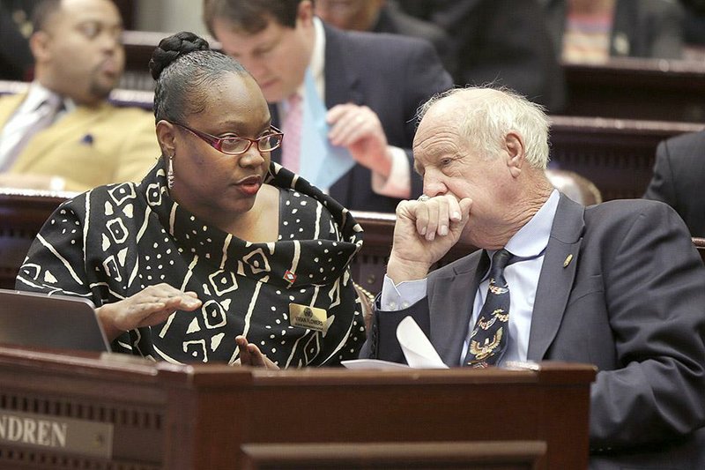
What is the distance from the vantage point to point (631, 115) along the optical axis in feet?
42.0

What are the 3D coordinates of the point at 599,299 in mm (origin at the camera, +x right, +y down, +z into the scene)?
(476, 124, 4695)

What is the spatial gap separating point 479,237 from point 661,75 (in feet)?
24.8

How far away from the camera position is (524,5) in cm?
1227

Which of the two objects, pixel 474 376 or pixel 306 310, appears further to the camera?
pixel 306 310

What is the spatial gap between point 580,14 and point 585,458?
474 inches

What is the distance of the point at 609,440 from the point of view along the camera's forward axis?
437 cm

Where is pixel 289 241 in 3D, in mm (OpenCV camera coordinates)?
(-126, 12, 4887)

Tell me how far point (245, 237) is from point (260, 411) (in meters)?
1.47

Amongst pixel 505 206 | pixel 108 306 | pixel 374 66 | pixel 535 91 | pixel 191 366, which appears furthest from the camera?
pixel 535 91

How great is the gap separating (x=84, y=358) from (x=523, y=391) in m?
0.66

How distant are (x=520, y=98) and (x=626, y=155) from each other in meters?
4.05

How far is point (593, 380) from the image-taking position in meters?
3.72

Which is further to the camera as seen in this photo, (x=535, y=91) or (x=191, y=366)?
(x=535, y=91)

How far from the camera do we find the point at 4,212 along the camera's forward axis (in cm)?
644

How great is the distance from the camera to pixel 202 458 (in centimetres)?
339

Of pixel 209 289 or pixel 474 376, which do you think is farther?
pixel 209 289

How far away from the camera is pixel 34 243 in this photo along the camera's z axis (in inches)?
187

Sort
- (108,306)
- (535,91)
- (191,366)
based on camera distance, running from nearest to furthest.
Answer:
(191,366)
(108,306)
(535,91)

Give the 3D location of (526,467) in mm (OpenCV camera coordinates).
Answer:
(263, 352, 3689)

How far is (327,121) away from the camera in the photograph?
7.03 m

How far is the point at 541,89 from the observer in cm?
1183

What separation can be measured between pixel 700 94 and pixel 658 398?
8.31 meters
